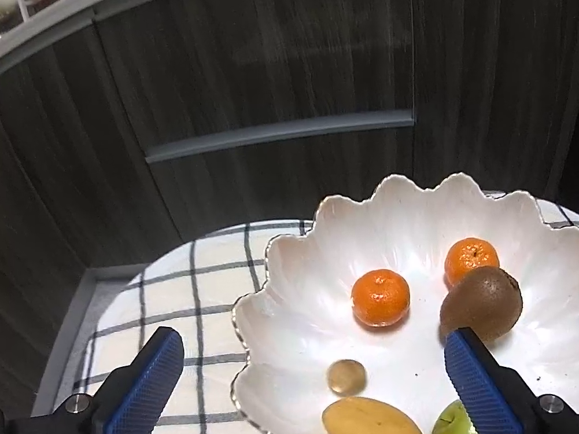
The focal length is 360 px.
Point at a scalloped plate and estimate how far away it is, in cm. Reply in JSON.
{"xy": [572, 350], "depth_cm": 21.2}
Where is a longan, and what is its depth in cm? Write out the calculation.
Position in the image: (347, 375)
Edges: (326, 378), (367, 378)
Size in pixels = 367 - 326 = 41 px
True size ≈ 2.8 cm
Distance from the camera = focal length * true size / size in pixels = 360 * 2.8 / 41 = 24.6 cm
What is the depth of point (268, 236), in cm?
38.4
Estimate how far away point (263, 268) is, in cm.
35.3
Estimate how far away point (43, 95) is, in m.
0.578
